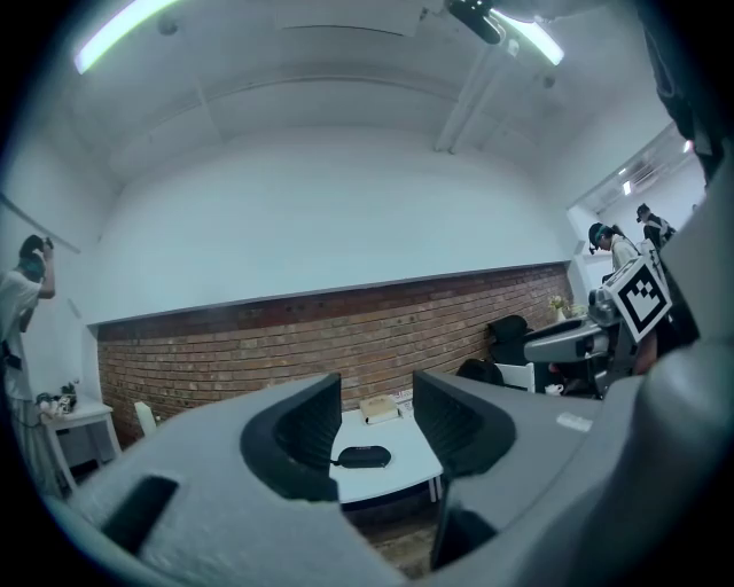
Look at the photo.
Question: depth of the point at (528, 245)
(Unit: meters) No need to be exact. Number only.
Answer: 1.29

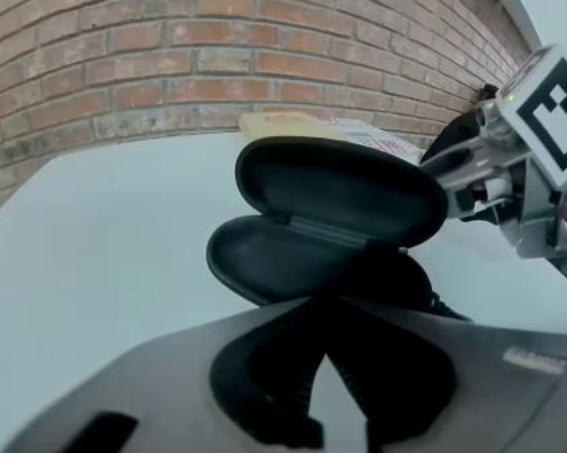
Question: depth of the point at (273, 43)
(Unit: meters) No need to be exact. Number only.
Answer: 0.33

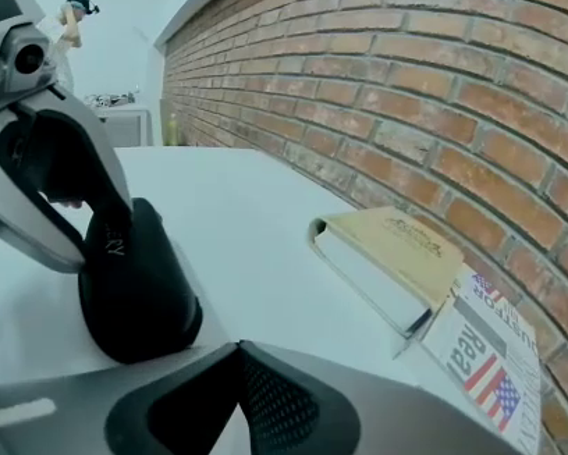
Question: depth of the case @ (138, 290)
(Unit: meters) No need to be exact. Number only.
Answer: 0.09

